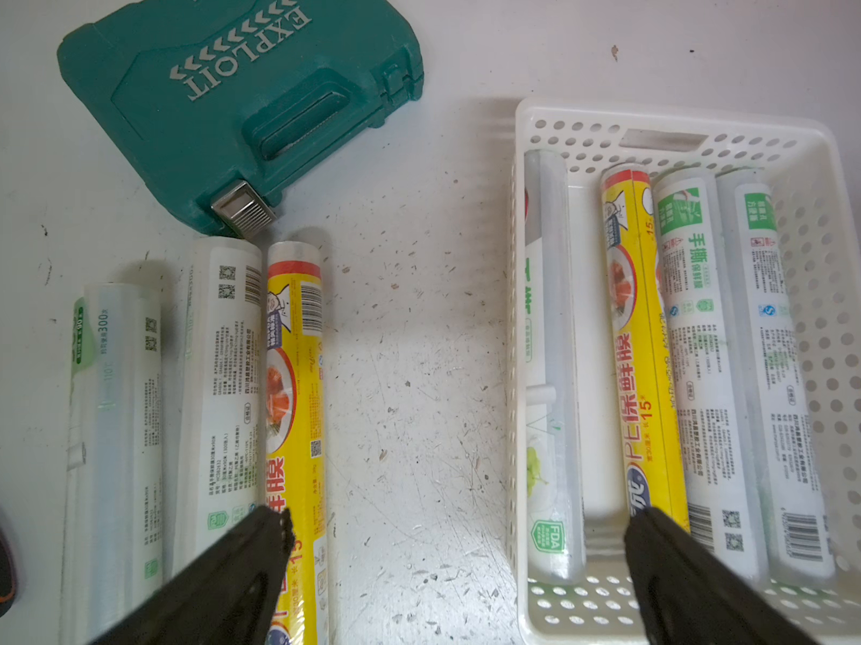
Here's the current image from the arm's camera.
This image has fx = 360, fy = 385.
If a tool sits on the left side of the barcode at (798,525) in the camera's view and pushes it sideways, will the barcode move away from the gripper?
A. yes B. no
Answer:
A
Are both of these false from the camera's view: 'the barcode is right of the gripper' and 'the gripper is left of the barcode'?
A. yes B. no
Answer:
B
